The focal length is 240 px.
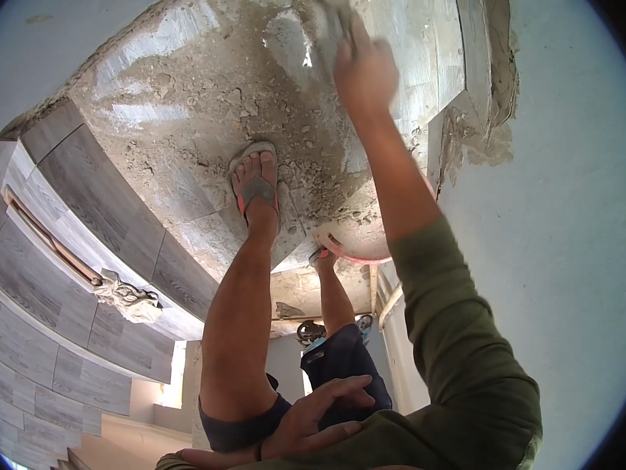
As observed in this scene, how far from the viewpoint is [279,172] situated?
0.539 metres

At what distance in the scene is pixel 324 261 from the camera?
1.024 metres

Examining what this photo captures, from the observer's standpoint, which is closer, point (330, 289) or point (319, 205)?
point (319, 205)

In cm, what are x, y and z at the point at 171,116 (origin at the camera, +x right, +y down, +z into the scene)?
(-29.1, -24.7, 39.2)

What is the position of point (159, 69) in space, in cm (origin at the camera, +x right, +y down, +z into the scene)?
(-27.7, -30.9, 29.8)

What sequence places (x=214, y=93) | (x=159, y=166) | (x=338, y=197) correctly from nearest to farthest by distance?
(x=214, y=93) → (x=159, y=166) → (x=338, y=197)

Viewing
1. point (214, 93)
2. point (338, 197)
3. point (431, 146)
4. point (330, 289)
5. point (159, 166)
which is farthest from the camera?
point (330, 289)

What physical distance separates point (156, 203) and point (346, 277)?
11.877 ft

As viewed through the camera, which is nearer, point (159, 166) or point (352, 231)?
point (159, 166)

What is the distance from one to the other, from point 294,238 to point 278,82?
0.452m

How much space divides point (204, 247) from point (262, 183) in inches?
13.57

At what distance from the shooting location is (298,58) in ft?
1.161

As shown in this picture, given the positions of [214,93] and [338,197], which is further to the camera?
[338,197]

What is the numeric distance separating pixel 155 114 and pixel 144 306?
1.555 ft

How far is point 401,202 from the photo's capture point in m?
0.279

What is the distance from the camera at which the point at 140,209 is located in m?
0.519

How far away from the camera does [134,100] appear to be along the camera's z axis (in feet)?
1.104

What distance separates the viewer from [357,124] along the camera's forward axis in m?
0.281

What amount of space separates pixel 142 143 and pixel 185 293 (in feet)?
1.434

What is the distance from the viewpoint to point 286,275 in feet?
12.133

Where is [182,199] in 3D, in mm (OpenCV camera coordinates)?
(-337, -92, 556)

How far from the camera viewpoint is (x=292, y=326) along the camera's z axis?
5144 millimetres

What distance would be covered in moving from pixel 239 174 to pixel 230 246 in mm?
293
